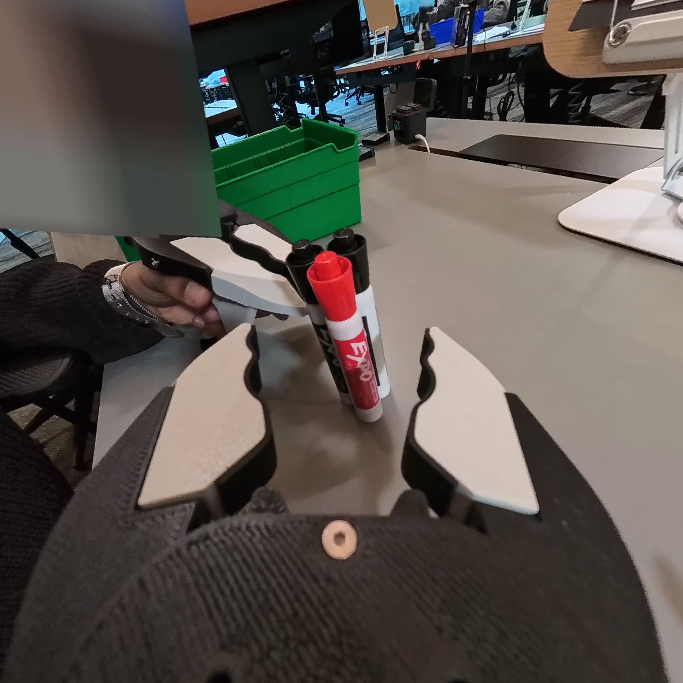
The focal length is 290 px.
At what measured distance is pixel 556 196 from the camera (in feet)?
1.11

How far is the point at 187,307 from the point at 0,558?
0.622 ft

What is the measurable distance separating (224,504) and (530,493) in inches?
2.68

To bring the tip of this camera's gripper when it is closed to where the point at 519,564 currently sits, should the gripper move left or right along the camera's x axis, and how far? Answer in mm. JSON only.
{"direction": "right", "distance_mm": 30}

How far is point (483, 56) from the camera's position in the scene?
1530mm

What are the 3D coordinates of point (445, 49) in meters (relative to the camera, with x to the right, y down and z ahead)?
(0.596, -1.681, 1.648)

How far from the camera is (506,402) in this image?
0.281 ft

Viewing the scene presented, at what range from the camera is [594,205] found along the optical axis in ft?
0.99

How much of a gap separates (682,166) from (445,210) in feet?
0.70

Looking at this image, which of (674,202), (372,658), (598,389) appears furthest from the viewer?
(674,202)

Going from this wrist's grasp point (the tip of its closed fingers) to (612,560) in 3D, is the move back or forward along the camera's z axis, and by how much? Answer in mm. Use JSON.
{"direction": "back", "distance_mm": 94}

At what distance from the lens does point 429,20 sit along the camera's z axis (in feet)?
6.99

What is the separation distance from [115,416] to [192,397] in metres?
0.23

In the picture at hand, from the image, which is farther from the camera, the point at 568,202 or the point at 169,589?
the point at 568,202

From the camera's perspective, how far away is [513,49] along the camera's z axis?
1575 millimetres

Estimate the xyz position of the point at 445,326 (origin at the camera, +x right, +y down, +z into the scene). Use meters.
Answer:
(0.086, -0.013, 0.237)

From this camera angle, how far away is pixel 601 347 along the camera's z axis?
0.637 feet

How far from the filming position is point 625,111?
2.25 m

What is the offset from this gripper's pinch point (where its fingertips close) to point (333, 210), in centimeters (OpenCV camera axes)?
(-1.0, -16.2, 22.2)

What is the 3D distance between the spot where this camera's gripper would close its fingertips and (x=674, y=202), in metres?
0.37

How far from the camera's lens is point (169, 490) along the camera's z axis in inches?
2.41

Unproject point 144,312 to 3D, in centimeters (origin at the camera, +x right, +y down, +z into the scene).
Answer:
(-16.8, -2.4, 24.4)

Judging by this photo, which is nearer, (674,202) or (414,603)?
(414,603)

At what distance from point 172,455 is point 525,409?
96 millimetres

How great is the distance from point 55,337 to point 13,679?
0.31 m

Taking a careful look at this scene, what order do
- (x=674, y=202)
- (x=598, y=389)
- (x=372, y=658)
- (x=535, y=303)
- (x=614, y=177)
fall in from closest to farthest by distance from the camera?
(x=372, y=658) < (x=598, y=389) < (x=535, y=303) < (x=674, y=202) < (x=614, y=177)

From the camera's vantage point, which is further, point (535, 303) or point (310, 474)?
point (535, 303)
